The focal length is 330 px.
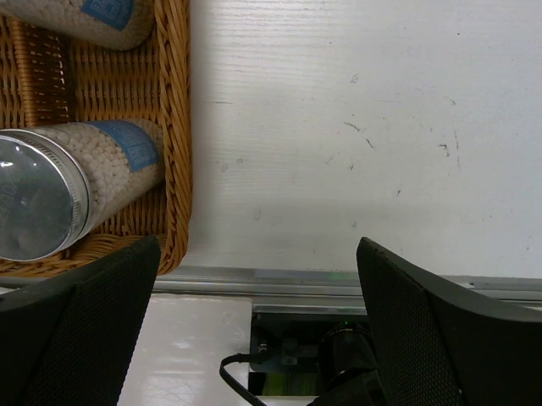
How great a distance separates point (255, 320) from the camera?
34.3cm

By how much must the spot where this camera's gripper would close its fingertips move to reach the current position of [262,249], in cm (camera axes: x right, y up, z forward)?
(-0.3, -2.4, 17.3)

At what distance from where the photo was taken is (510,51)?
0.886 feet

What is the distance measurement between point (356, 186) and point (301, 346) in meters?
0.180

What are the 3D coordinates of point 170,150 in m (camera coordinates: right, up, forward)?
(-0.072, 0.041, 0.236)

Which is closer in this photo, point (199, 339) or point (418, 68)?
point (418, 68)

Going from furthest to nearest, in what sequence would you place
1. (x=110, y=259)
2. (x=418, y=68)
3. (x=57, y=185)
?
(x=418, y=68) → (x=57, y=185) → (x=110, y=259)

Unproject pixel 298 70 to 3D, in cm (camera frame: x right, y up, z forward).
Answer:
(2.2, 11.3, 27.3)

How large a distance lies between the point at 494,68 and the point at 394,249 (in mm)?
178

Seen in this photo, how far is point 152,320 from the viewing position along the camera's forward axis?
339 mm

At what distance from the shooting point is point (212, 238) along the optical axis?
0.318 m

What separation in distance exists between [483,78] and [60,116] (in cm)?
34.5

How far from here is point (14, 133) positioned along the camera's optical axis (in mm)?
139

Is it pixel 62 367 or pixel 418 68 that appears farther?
pixel 418 68

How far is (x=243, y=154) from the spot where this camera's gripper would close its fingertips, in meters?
0.159

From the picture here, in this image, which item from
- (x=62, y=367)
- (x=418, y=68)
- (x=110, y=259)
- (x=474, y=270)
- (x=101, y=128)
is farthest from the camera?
(x=474, y=270)

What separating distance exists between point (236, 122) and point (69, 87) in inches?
5.33

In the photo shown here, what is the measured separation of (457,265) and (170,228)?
0.279 meters

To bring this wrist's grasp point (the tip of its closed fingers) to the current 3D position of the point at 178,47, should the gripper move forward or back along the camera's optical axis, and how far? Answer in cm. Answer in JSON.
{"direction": "forward", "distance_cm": 6.1}

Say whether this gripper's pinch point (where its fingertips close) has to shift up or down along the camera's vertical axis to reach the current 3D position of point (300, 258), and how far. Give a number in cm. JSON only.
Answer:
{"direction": "down", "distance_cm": 3.3}

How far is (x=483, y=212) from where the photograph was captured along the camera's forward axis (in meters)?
0.313

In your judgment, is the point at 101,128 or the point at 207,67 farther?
the point at 207,67

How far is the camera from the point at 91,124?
0.189 m

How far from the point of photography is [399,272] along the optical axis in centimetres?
10.0

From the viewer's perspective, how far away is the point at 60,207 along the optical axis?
141 millimetres

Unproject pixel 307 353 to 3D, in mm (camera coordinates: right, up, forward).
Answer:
(39, -157, 355)

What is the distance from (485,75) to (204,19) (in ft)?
0.776
